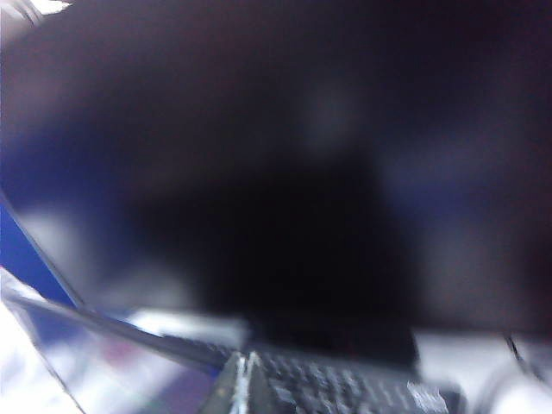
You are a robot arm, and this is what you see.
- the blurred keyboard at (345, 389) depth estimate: 40.6 centimeters.
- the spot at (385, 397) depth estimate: 38.3 centimeters.
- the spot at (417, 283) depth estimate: 29.8 centimeters.
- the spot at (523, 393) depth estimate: 37.9 centimeters.
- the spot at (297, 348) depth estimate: 47.4 centimeters.
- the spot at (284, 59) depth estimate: 24.3 centimeters.
